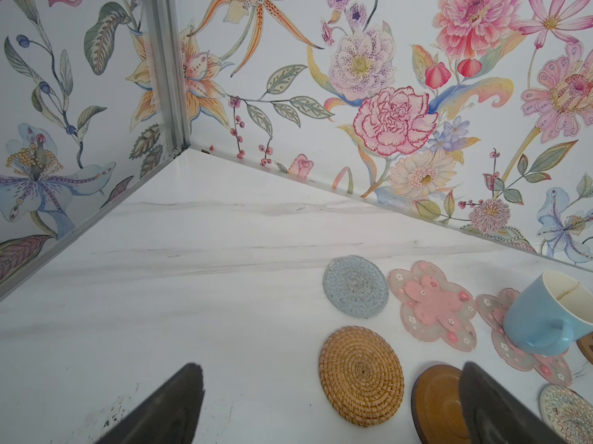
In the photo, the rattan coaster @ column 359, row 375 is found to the right of the gripper.
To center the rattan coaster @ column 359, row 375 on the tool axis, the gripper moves 1.5 in to the right and 8.0 in down.
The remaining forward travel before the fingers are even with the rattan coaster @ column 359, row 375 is 5.9 in.
